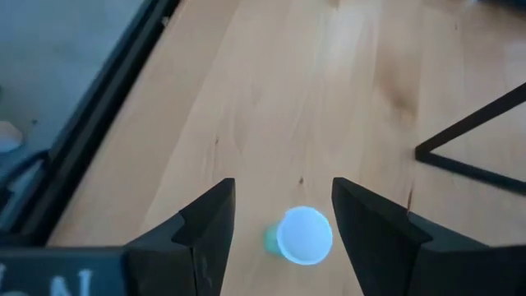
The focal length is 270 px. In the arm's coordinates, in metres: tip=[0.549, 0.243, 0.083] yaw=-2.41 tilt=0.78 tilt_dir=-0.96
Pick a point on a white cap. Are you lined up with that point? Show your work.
White cap: at (304, 234)
Spot straight below the gripper: (263, 223)
Offset right in the image ≈ 0.013 m
Offset up in the image ≈ -0.014 m
Image right, in the arm's axes = (cos(yaw), sin(yaw)) = (cos(-2.41), sin(-2.41)) = (-0.744, -0.668)
Image up, in the arm's axes = (-sin(yaw), cos(yaw)) = (0.668, -0.744)
Move = offset right × image right + offset up × image up = 0.013 × (-0.744, -0.668) + (-0.014) × (0.668, -0.744) = (-0.019, 0.002) m
New position = tip + move = (0.549, 0.243) + (-0.019, 0.002) = (0.530, 0.245) m
Length of the move = √((-0.019)² + 0.002²) = 0.019 m
Lined up (within 0.02 m)? 0.019 < 0.02, so yes
